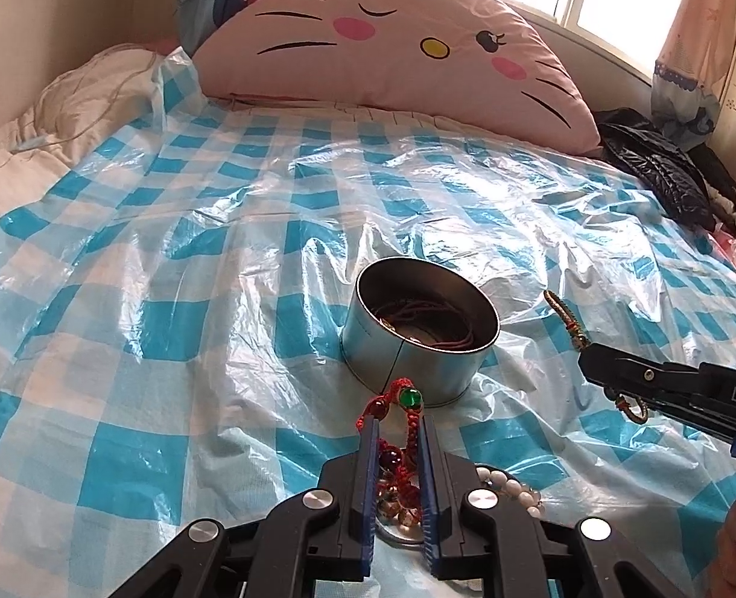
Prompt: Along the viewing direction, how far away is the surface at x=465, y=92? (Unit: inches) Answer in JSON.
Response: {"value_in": 31.1}

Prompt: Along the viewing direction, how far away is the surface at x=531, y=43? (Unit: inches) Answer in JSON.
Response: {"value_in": 30.7}

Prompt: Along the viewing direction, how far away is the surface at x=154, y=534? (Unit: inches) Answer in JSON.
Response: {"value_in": 4.8}

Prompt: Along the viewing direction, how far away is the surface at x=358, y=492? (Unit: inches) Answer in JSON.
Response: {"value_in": 3.1}

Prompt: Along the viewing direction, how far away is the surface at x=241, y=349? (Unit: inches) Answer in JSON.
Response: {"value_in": 8.7}

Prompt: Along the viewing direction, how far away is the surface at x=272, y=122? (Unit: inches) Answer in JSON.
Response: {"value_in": 27.7}

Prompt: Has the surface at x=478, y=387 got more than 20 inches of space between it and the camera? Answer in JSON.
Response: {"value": false}

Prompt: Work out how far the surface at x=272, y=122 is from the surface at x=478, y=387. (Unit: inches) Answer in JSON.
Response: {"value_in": 27.1}

